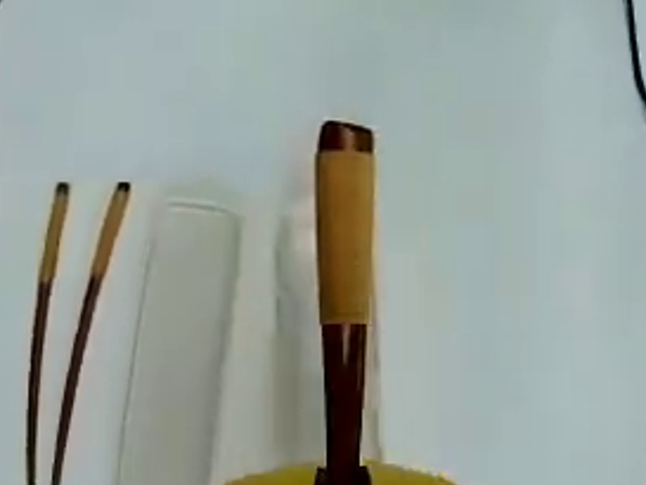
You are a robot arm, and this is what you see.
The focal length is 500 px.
The segment joining the case located at (x=178, y=391) and the wooden spoon located at (x=344, y=330) has a length of 17.2 cm.
Of the pair the case located at (x=178, y=391) and the point at (x=448, y=81), the one farther out is the point at (x=448, y=81).
The wooden spoon located at (x=344, y=330) sits 12.3 cm from the camera.
In this image, the depth of the point at (x=263, y=98) is roughly 31.4 cm.
In the real scene, the point at (x=263, y=98) and the point at (x=578, y=365) are separated by 27.0 cm, point to point.
The point at (x=540, y=48) sits 35.7 cm from the camera.
From the lens, the point at (x=154, y=154) is about 29.5 cm away.
The camera sees the point at (x=578, y=365) at a depth of 29.0 cm.
